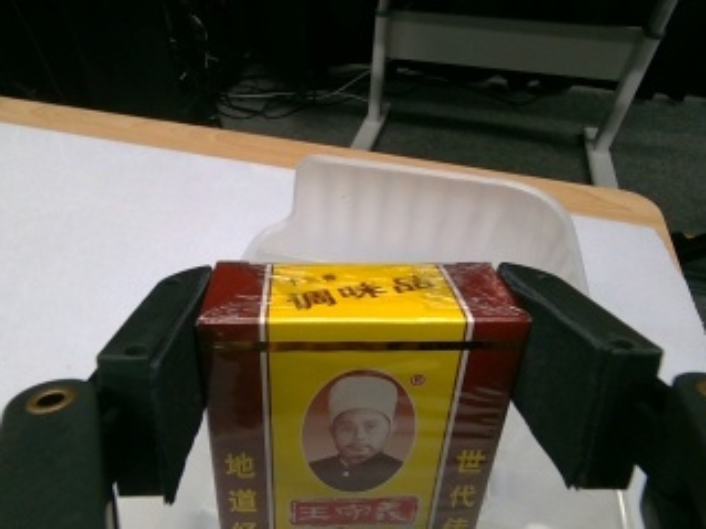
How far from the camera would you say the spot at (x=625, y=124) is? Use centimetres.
About 188.8 centimetres
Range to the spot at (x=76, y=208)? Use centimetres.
About 33.8 centimetres
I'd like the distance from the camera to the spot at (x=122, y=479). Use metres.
About 0.064 metres
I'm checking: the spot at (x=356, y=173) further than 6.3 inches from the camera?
Yes
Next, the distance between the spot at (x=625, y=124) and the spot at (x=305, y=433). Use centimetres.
About 214.9 centimetres
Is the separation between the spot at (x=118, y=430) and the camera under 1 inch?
No
